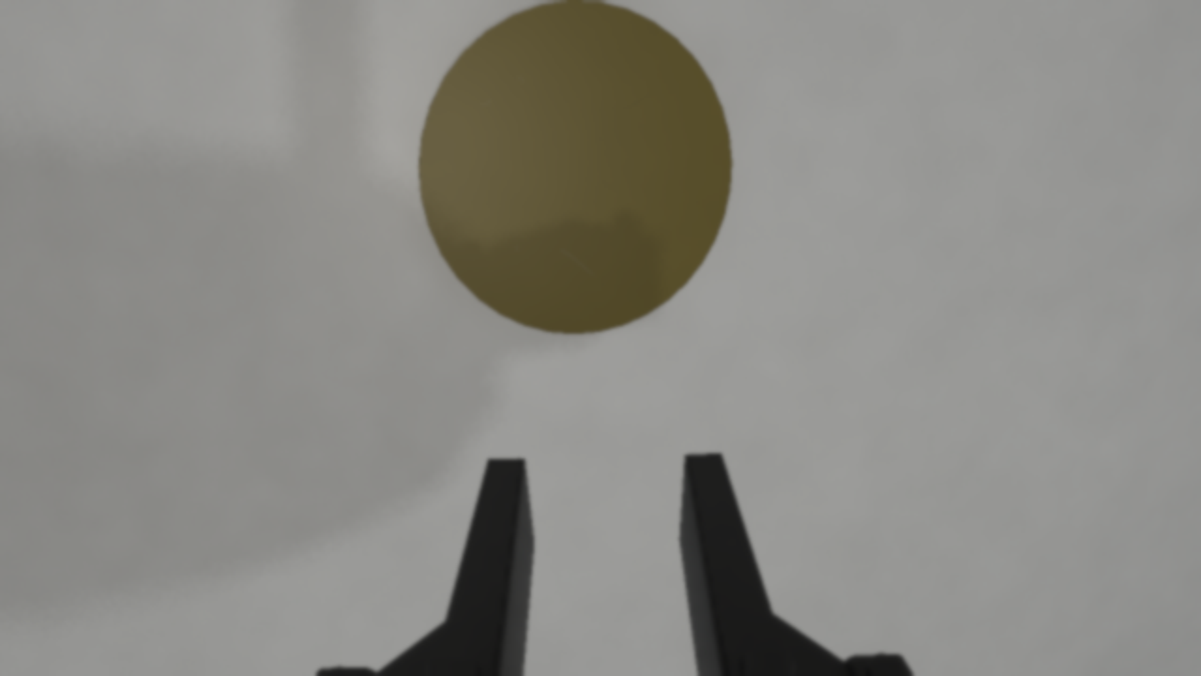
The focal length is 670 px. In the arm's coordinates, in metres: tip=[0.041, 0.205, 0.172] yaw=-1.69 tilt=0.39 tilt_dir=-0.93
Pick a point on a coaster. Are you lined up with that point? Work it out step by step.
Coaster: pixel (575, 168)
Going straight down, the gripper lands at: (510, 337)
Gap right in the picture ≈ 0.024 m
Gap up in the picture ≈ 0.055 m
Picture right, in the arm's axes = (cos(yaw), sin(yaw)) = (cos(-1.69), sin(-1.69)) = (-0.119, -0.993)
Picture up, in the arm's axes = (-sin(yaw), cos(yaw)) = (0.993, -0.119)
Move = gap right × picture right + gap up × picture up = 0.024 × (-0.119, -0.993) + 0.055 × (0.993, -0.119) = (0.052, -0.030) m
Goal = tip + move = (0.041, 0.205) + (0.052, -0.030) = (0.093, 0.175) m
Length of the move = √(0.052² + (-0.030)²) = 0.060 m
Lined up (within 0.02 m)? 0.060 ≥ 0.02, so no
